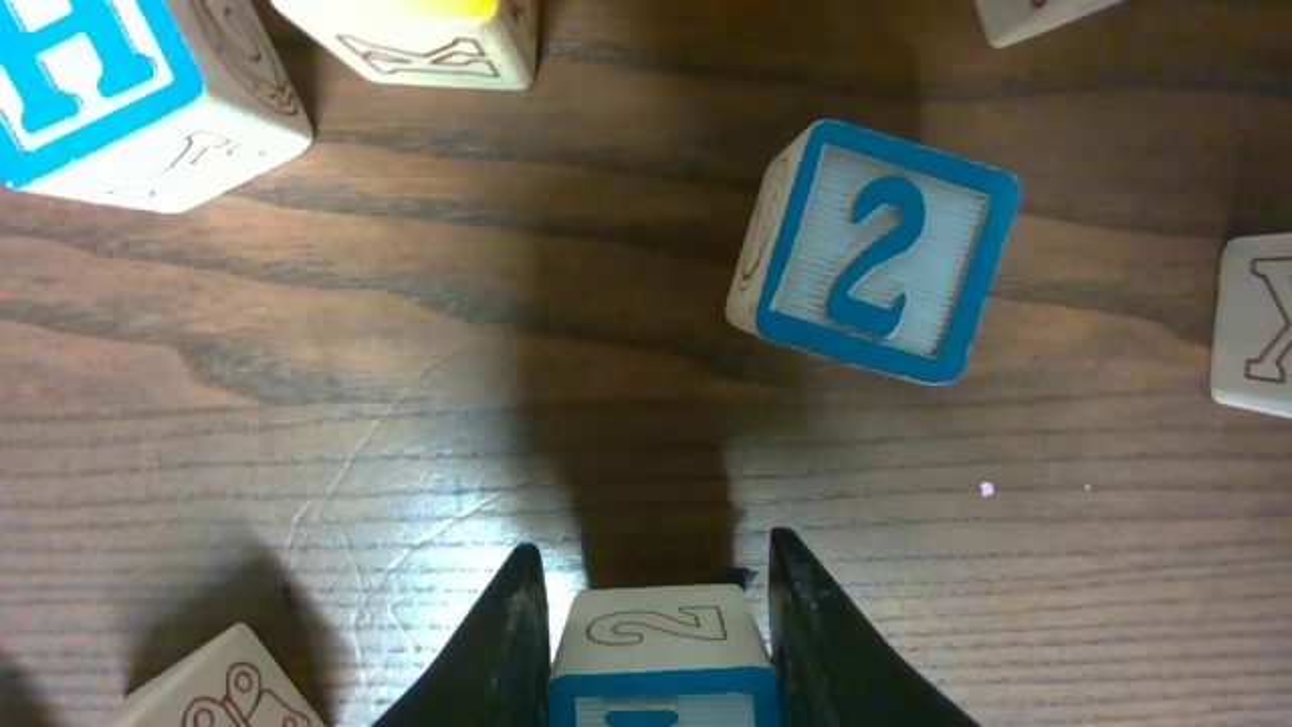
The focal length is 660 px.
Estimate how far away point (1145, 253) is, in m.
0.116
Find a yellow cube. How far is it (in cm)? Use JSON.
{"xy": [455, 43], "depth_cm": 9.0}
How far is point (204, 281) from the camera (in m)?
0.116
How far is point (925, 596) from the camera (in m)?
0.123
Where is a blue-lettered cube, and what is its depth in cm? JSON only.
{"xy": [661, 655], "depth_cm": 8.5}
